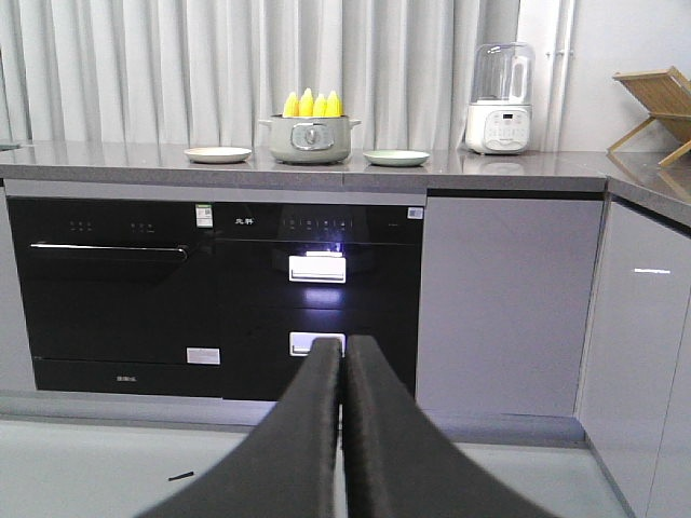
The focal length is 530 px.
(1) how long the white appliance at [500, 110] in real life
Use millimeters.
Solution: Probably 362 mm.
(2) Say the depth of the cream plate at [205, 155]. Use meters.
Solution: That's 1.530 m.
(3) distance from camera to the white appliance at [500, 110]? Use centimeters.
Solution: That's 176.4 cm.
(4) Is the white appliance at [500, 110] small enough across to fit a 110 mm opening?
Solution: No
